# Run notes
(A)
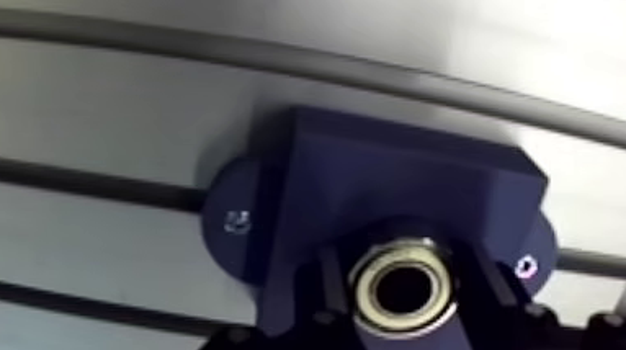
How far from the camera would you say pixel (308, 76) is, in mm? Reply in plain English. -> Looks like 186 mm.
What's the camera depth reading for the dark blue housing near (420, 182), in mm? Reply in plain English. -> I'd estimate 173 mm.
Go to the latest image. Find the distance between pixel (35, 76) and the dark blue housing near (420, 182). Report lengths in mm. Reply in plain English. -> I get 120 mm.
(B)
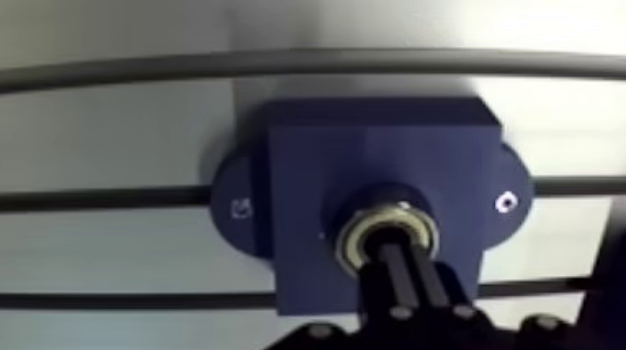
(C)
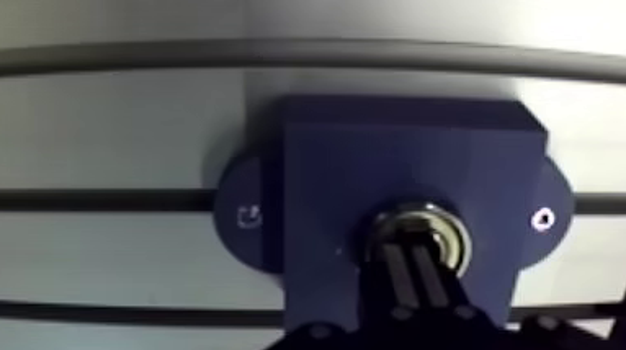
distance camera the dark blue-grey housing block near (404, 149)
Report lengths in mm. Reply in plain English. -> It's roughly 171 mm from the lens.
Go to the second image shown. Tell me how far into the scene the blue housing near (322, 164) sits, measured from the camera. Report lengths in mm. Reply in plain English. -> I'd say 199 mm.
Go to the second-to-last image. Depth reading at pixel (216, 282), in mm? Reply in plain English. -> Approximately 248 mm.
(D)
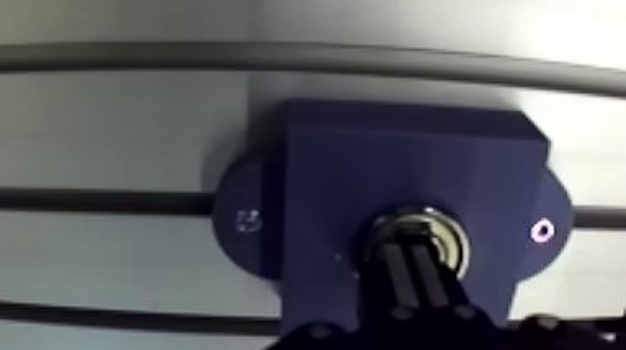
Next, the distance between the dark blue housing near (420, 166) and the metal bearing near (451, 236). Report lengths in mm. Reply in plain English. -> About 23 mm.
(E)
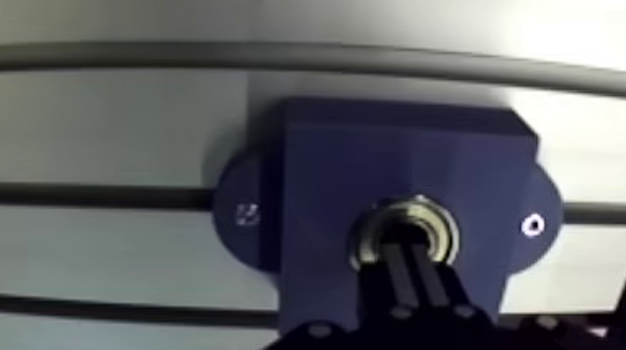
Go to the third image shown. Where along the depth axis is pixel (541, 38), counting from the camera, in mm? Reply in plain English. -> About 181 mm from the camera.
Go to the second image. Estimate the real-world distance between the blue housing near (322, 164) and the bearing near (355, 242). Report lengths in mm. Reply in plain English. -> Just about 27 mm.
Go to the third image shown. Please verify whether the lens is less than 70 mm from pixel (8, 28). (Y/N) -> N.
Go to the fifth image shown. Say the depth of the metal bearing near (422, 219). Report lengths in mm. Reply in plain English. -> Close to 184 mm.
